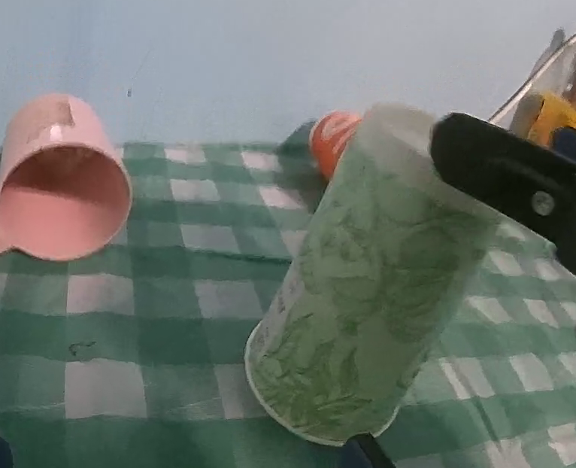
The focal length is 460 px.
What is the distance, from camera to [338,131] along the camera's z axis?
1.222 feet

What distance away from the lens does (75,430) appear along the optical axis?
0.531ft

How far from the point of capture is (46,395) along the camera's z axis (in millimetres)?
169

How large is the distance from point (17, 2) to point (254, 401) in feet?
1.024

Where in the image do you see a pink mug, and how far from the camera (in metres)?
(56,194), 0.276 metres

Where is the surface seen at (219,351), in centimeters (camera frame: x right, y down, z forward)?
(-3.3, 5.8, 22.3)

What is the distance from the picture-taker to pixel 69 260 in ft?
0.796

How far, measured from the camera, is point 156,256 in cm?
26.7

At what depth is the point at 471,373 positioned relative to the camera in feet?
0.878

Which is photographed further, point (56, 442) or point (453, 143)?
point (56, 442)

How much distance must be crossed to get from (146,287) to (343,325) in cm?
12.4

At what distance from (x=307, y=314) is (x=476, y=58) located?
0.434 m

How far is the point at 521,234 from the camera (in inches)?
18.63

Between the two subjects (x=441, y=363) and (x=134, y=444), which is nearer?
(x=134, y=444)

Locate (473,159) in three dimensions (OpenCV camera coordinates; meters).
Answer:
(0.046, -0.019, 0.107)

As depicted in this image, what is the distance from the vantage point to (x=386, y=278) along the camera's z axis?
0.513ft

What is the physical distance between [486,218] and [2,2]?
1.081ft

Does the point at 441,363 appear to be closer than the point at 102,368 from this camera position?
No
